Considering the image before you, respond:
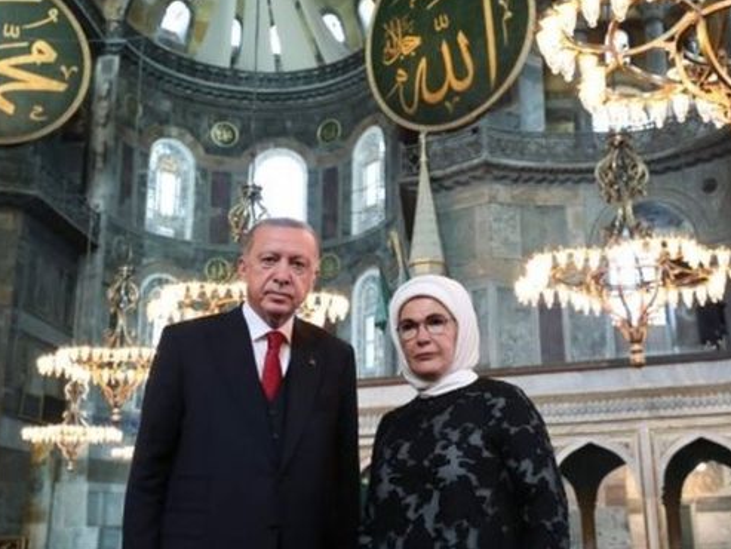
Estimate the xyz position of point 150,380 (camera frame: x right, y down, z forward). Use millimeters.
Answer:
(-435, 215, 1745)

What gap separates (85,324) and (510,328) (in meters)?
8.56

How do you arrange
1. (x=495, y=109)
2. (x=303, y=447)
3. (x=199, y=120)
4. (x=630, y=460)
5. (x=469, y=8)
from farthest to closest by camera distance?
(x=199, y=120), (x=495, y=109), (x=469, y=8), (x=630, y=460), (x=303, y=447)

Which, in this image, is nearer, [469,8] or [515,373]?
[515,373]

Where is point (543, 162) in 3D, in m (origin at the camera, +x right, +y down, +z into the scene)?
(2.91, -1.83, 13.89)

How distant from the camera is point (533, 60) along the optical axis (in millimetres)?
14738

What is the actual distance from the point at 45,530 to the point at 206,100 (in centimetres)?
1067

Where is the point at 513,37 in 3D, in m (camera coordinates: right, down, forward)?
(1.99, -3.18, 11.41)

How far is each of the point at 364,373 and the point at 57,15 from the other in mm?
9438

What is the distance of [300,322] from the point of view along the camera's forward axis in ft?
6.18

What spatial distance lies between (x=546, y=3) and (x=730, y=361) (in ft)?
30.9

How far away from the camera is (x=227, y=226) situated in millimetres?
20733

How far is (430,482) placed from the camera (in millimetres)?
1708

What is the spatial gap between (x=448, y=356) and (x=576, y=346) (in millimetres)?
11919

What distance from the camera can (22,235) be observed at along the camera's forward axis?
14952 millimetres

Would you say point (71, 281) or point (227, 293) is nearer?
point (227, 293)

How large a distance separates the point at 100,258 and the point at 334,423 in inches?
654

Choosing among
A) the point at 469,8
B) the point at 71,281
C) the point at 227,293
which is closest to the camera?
the point at 227,293

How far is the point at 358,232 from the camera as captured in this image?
19.6m

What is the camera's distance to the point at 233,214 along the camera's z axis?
332 inches

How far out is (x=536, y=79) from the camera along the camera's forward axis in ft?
48.7

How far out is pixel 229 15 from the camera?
21.3 metres

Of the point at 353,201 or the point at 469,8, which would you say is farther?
the point at 353,201
